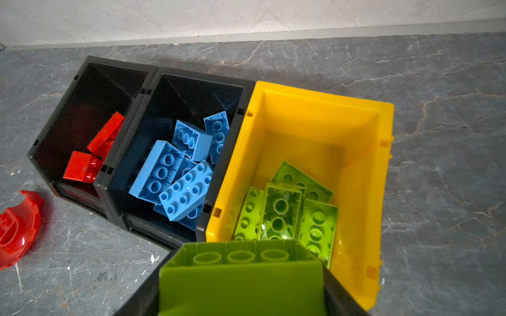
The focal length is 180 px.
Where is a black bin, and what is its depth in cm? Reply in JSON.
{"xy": [190, 95], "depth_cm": 22.9}
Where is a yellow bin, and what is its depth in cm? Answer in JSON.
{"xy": [329, 133], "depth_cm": 20.0}
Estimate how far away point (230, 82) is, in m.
0.183
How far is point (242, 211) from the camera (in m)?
0.196
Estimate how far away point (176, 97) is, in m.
0.237
